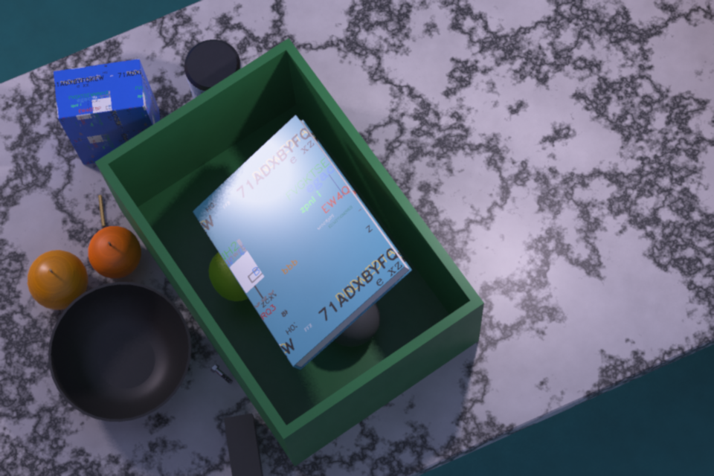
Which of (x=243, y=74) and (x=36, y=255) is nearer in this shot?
(x=243, y=74)

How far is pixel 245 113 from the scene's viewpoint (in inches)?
79.73

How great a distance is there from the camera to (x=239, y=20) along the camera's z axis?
7.021ft

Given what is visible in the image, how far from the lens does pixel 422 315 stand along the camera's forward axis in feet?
6.61

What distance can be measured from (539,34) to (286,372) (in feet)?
1.73

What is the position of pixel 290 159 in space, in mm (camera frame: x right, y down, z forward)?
(-75, -88, 1918)

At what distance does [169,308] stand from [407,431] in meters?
0.31

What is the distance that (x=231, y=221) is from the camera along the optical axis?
1.93m

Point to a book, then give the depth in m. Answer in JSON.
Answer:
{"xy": [300, 242], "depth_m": 1.879}

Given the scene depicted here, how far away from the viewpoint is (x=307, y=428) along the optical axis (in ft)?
6.03

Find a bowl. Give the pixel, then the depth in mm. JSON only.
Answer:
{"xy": [120, 352], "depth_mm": 2014}

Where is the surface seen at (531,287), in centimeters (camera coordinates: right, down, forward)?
(20.6, 5.8, 202.4)

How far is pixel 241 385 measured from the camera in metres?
1.96

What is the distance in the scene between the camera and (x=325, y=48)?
2125mm

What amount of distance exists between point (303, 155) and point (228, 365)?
25.4 centimetres

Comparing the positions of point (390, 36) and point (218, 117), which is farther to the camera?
point (390, 36)

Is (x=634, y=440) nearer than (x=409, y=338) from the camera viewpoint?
No

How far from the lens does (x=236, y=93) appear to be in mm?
1959

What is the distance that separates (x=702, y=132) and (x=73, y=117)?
75.2cm
